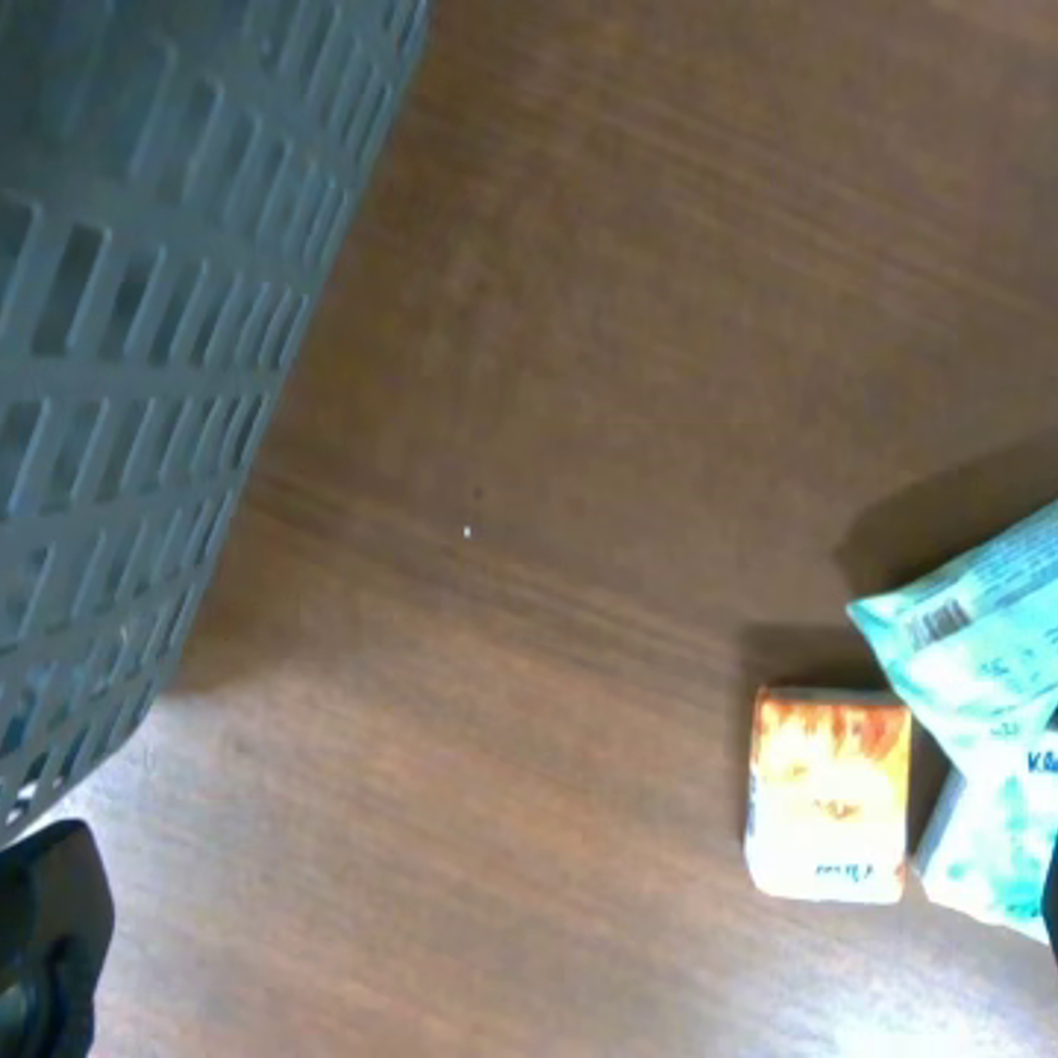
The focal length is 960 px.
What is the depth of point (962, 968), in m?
0.372
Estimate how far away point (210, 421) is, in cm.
30.3
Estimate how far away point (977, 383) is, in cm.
35.2
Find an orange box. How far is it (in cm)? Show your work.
Location: (827, 818)
Opposite edges: (822, 900), (834, 692)
Size in pixels = √((834 − 822)² + (900 − 692)²) = 208 px
Real size ≈ 7.8 cm
Distance from the camera = focal length × real size / size in pixels = 960 × 7.8 / 208 = 36.0 cm
